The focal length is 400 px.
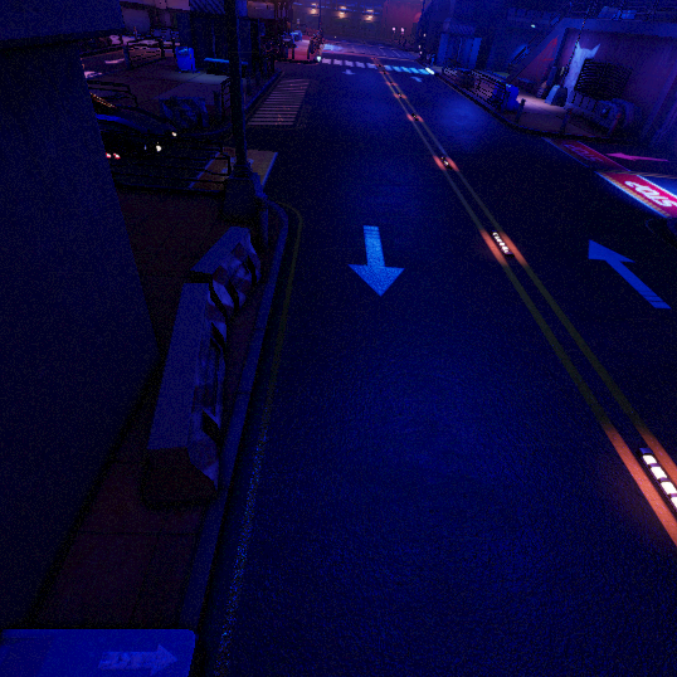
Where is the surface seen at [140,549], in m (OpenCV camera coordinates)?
(-1.70, 1.80, 3.58)

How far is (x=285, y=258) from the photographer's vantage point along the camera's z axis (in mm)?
7971

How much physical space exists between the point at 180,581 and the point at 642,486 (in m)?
4.96

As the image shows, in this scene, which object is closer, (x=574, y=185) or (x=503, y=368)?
(x=503, y=368)

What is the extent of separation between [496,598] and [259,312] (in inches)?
181

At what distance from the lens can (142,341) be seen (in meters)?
4.77

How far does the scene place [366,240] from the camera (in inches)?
348

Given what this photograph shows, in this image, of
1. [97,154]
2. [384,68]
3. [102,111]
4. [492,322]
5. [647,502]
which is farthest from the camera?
[384,68]

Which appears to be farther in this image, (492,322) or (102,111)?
(102,111)

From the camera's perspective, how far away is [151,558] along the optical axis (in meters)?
3.53

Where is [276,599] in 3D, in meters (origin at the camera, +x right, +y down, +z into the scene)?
(-0.52, 2.22, 3.53)

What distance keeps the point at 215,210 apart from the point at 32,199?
6.44m

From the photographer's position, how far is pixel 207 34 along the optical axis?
23.0m

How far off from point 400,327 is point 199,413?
11.8 feet

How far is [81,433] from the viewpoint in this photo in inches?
144

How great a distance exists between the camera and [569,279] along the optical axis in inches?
323

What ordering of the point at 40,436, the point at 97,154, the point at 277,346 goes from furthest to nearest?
the point at 277,346 > the point at 97,154 > the point at 40,436

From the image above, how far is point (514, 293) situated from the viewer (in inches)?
300

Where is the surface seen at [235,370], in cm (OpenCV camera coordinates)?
(-132, 41, 528)

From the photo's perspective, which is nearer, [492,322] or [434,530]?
[434,530]

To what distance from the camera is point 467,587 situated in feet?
12.1

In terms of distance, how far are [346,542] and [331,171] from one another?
10974mm

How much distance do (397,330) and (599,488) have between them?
3.35 m
